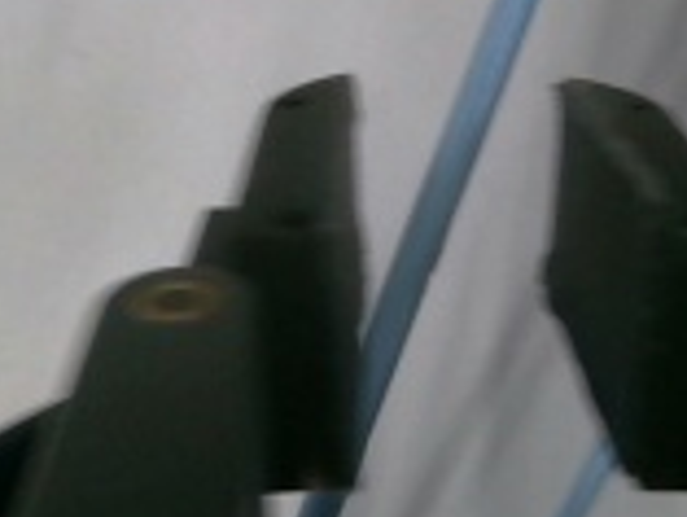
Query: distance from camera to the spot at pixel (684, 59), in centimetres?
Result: About 21.5 centimetres
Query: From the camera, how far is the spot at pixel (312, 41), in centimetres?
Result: About 19.9 centimetres
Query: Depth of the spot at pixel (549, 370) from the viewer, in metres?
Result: About 0.194 metres
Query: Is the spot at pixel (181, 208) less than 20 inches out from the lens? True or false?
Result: True
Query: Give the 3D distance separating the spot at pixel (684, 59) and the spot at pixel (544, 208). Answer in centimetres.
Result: About 5.3 centimetres
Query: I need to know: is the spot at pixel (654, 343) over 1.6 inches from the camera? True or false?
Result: True
